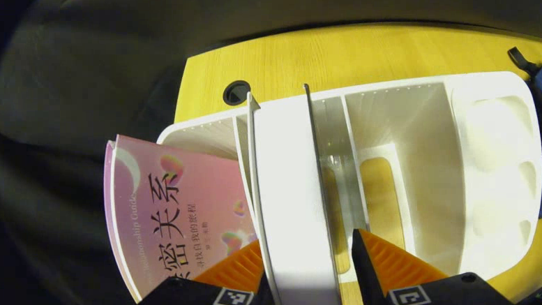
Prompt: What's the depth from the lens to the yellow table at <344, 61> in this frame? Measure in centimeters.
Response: 35.5 cm

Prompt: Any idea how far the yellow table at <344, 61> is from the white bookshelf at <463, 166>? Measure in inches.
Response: 11.9 in

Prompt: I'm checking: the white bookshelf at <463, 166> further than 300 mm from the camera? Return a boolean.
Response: False

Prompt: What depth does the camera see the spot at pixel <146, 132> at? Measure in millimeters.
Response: 497 mm

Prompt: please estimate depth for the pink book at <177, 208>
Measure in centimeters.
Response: 15.7 cm

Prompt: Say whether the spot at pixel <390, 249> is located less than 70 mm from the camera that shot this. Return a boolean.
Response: False

